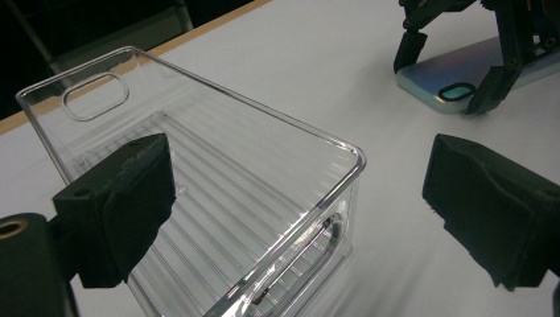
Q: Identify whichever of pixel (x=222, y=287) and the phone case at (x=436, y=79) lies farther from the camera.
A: phone case at (x=436, y=79)
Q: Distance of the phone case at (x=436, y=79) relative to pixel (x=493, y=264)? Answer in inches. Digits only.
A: 9.5
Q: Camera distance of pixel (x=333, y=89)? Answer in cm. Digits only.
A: 30.1
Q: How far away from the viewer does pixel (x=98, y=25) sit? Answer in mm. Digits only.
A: 1582
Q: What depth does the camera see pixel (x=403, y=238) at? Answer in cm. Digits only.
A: 17.1
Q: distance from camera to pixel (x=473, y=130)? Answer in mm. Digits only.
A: 229
